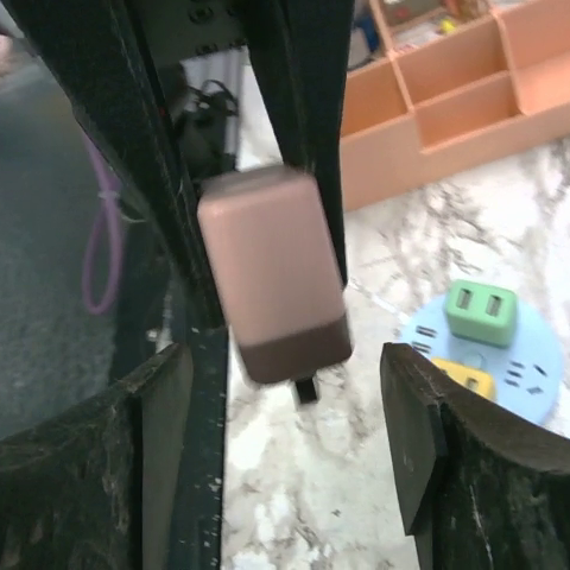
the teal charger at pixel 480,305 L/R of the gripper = right
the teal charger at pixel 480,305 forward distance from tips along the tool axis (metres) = 0.107
